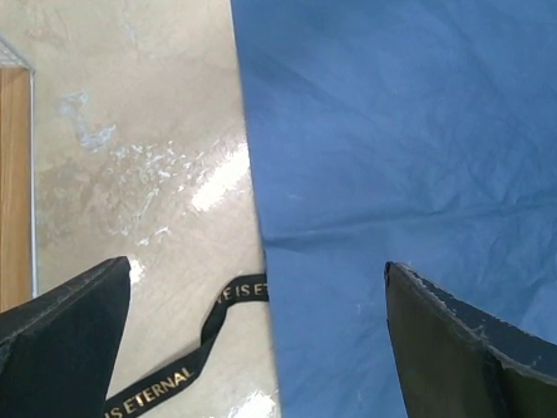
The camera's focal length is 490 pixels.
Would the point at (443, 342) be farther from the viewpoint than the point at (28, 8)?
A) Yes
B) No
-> B)
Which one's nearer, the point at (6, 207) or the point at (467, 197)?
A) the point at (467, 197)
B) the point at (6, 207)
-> B)
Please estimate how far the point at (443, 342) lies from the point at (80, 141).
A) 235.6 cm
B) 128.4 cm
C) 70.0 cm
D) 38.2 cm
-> D)
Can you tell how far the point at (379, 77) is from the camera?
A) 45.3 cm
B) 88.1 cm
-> A)
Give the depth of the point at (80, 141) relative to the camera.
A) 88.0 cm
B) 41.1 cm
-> B)
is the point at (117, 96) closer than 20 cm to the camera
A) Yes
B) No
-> B)
